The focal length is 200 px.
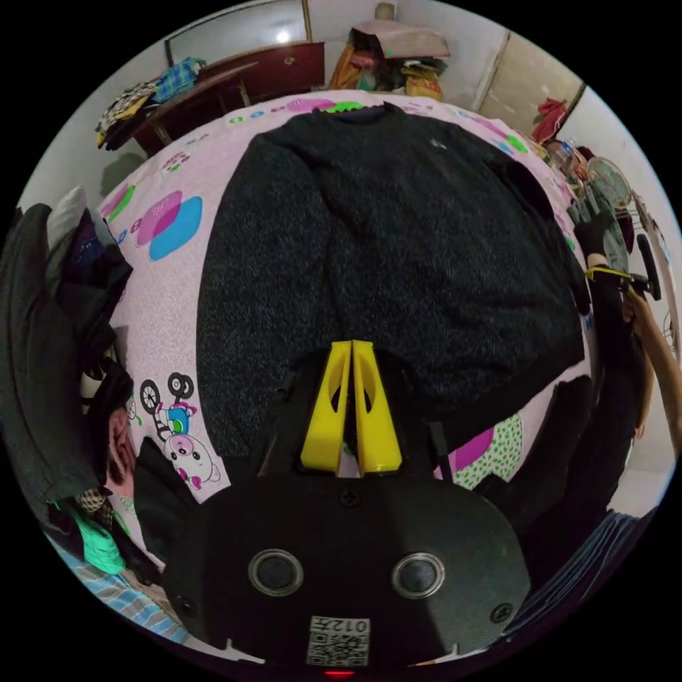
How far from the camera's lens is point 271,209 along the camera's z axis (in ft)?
0.819

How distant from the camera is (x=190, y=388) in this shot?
0.790 feet

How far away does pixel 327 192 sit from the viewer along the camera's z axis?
10.09 inches

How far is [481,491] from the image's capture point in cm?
22.6

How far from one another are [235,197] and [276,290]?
216 mm

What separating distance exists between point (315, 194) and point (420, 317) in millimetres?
237

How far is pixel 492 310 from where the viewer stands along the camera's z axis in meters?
0.246

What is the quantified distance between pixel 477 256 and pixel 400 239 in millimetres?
133

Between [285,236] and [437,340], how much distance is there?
24.8 cm

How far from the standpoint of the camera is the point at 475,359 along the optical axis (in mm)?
238

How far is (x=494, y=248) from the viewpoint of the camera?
26.9 centimetres

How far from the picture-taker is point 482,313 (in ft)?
0.802

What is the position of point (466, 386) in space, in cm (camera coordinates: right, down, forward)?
(16.5, 5.3, 23.9)

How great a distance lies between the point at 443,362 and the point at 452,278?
119mm

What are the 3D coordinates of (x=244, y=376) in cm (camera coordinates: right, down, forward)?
(-13.0, 3.8, 23.9)

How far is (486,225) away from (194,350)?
54.1 centimetres

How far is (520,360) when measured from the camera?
0.237m

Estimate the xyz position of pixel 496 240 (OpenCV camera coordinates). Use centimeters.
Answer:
(28.1, -19.7, 27.4)
